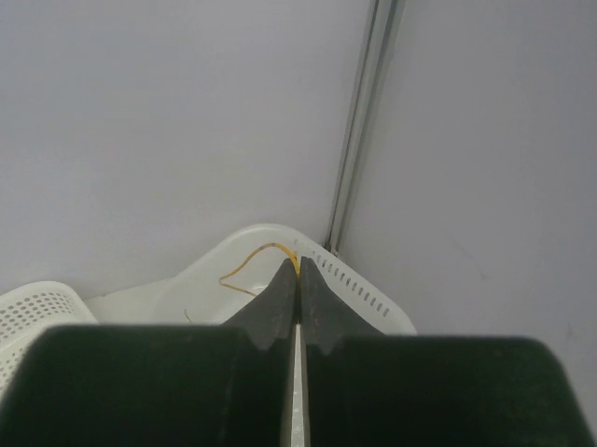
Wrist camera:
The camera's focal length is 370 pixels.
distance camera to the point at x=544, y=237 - 31.9 cm
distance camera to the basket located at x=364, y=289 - 54.7 cm
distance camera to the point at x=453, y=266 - 44.7 cm
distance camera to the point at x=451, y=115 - 39.1 cm
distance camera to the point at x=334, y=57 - 48.2 cm
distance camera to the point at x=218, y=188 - 58.8 cm
